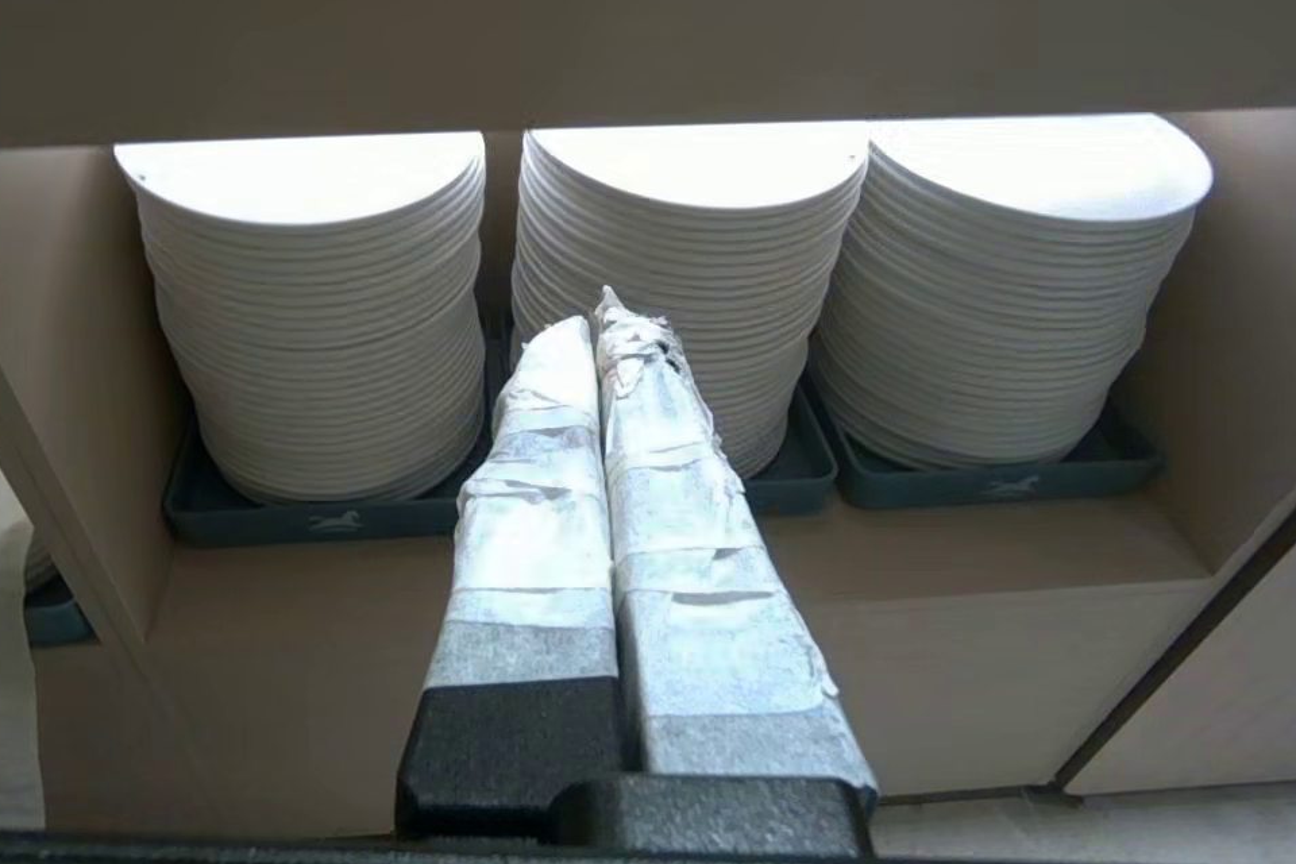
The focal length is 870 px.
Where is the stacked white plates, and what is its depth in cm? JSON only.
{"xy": [317, 301], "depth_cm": 54.4}
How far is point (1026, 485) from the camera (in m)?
0.68
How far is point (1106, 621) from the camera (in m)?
0.68
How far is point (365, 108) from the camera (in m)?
0.36
